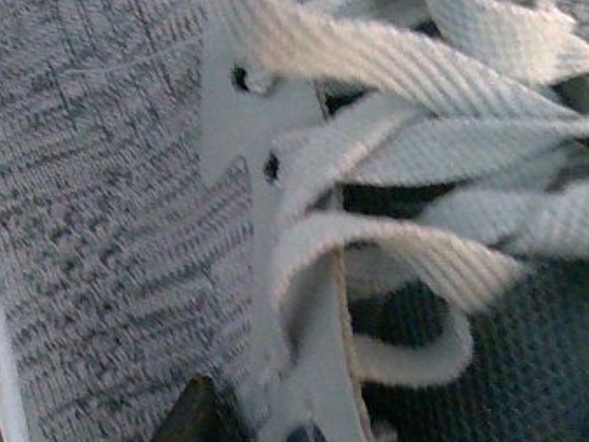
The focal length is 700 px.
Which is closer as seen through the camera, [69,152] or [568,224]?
[568,224]

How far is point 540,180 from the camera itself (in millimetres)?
80

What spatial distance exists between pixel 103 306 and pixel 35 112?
33 millimetres

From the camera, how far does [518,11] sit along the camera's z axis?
0.253 feet

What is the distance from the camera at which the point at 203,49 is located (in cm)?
10.3

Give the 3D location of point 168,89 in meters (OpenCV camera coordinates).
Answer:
(-0.019, -0.020, 0.105)

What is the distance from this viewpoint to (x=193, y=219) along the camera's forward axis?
96 millimetres

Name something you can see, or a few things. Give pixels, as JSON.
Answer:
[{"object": "grey laces", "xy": [439, 128]}]

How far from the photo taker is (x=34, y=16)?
11.0cm

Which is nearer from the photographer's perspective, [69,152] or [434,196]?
[434,196]

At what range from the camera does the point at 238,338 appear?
0.290 ft

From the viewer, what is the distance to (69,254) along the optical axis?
10.1cm

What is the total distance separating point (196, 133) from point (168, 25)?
0.066ft

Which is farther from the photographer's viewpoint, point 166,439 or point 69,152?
point 69,152

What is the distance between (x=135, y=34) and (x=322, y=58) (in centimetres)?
4.2

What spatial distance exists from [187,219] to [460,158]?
0.126 ft

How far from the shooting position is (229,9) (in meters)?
0.09

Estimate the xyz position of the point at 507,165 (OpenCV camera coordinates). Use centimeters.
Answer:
(2.3, -0.6, 7.9)
